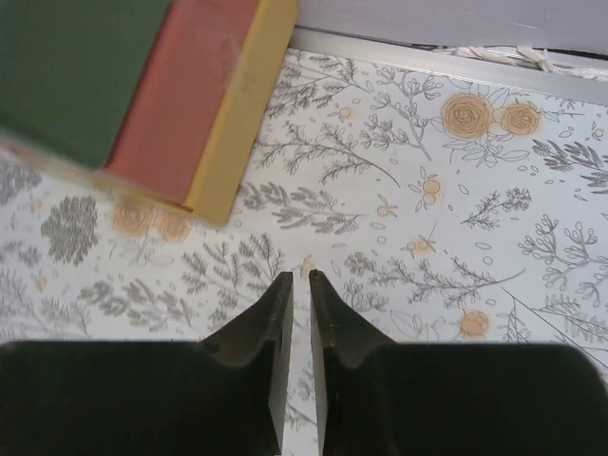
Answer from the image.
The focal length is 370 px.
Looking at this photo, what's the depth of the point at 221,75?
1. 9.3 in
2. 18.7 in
1. 9.3 in
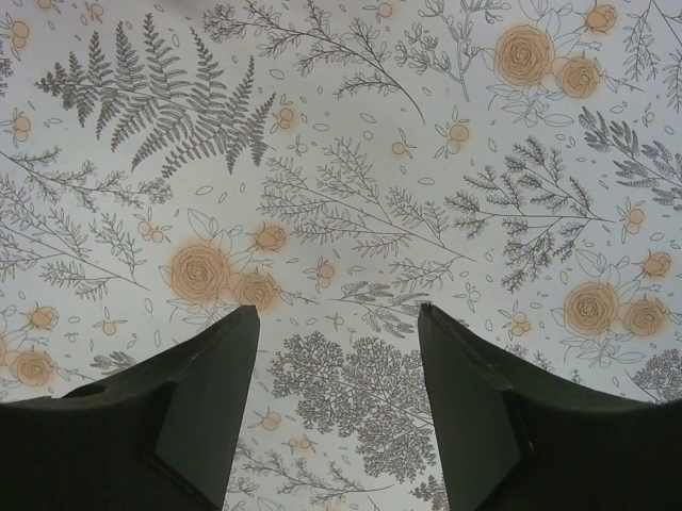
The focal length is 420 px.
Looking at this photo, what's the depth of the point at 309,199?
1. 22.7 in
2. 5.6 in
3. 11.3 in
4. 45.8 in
3. 11.3 in
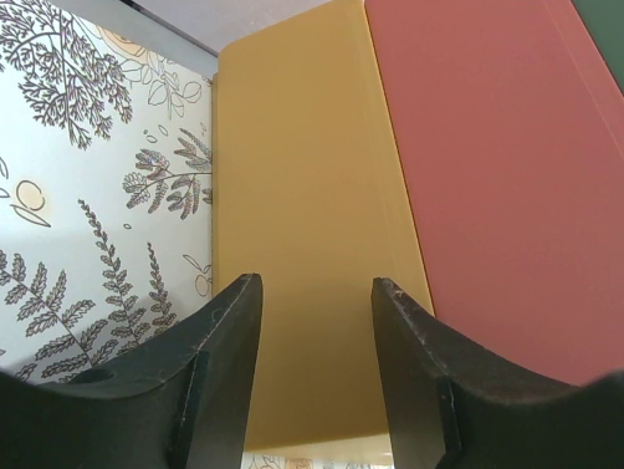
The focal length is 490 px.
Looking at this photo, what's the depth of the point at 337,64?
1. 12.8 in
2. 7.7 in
2. 7.7 in
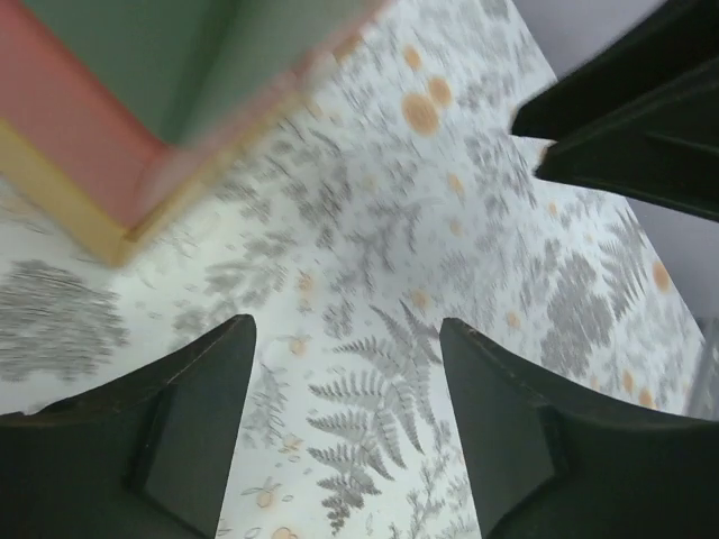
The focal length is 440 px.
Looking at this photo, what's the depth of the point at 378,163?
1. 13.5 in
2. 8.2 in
1. 13.5 in
